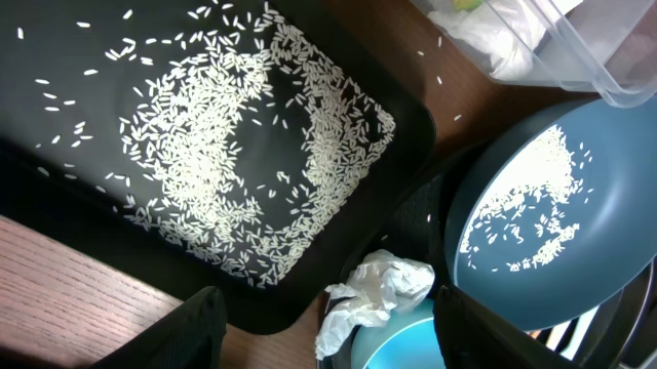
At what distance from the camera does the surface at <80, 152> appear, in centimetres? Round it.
Estimated at 20 centimetres.
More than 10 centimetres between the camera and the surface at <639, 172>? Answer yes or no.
yes
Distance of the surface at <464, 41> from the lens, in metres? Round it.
Its depth is about 0.23 metres.
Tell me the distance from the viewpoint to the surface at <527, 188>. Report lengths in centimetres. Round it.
Approximately 27 centimetres.
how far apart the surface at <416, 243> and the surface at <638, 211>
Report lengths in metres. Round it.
Close to 0.20 metres.
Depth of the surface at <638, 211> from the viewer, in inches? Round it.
Roughly 11 inches from the viewpoint.
